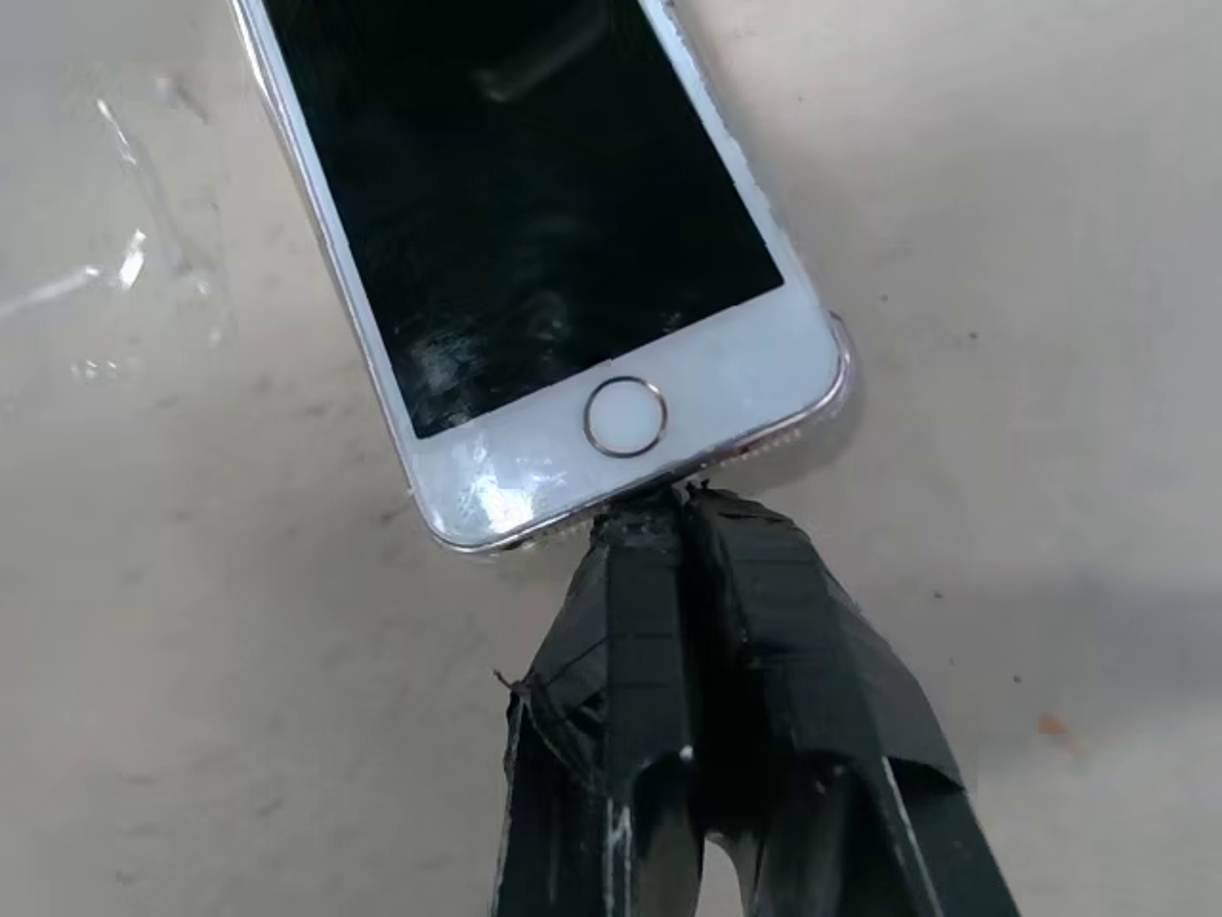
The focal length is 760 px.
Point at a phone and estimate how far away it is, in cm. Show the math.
Position in the image: (587, 314)
Endpoints: (339, 286), (728, 133)
Span in the image = sqrt((728 - 339)^2 + (286 - 133)^2) = 418 px
Physical span: about 5.9 cm
Depth = focal length * physical span / span in the image = 760 * 5.9 / 418 = 10.7 cm
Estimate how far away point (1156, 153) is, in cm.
10.8
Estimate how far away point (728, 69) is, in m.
0.115
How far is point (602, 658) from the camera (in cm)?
6.4
